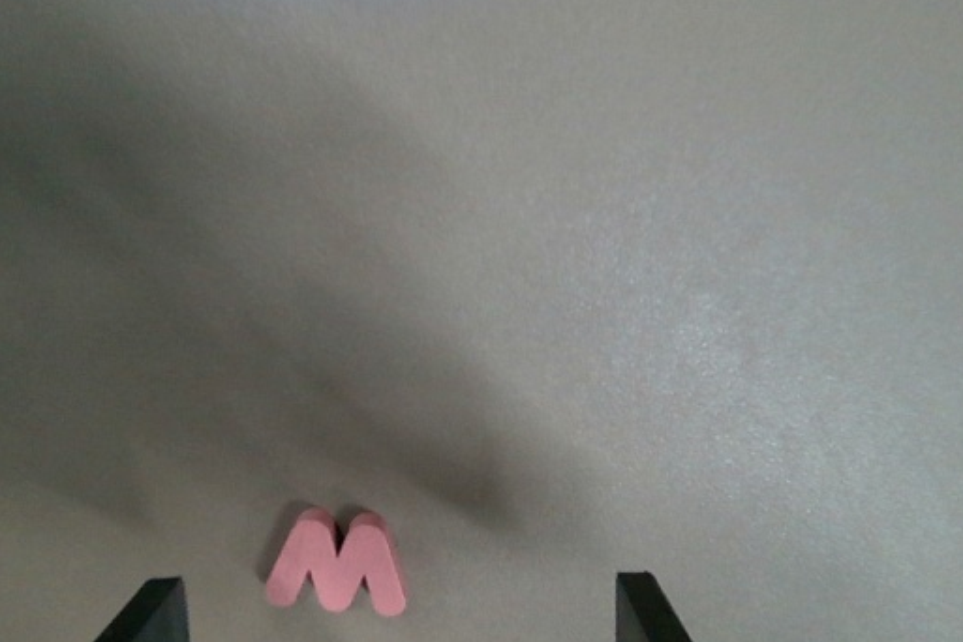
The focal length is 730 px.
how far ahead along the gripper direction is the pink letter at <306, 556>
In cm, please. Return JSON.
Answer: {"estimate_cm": 2.0}
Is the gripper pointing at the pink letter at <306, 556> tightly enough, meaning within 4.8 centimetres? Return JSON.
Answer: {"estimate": true}
